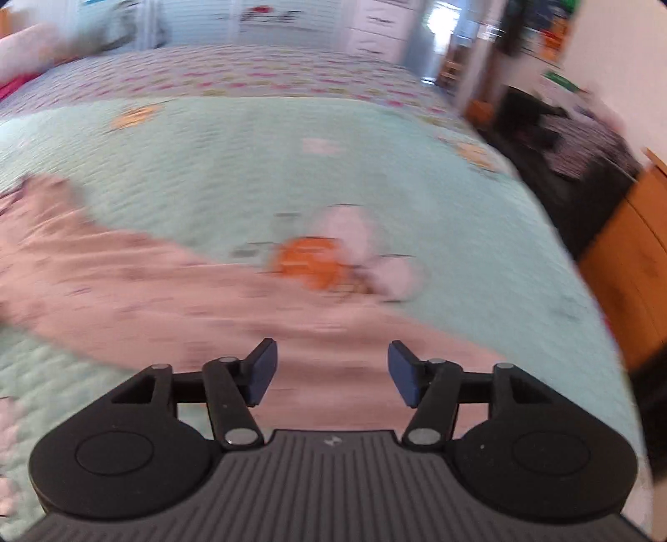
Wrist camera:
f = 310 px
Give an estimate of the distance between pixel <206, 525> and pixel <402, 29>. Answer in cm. 222.4
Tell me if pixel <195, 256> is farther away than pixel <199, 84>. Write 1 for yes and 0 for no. 0
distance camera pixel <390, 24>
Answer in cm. 146.7
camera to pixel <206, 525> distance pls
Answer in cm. 3.2
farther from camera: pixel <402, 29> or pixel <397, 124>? pixel <402, 29>
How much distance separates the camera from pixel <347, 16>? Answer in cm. 140.6
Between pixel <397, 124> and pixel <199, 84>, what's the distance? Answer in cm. 42.8
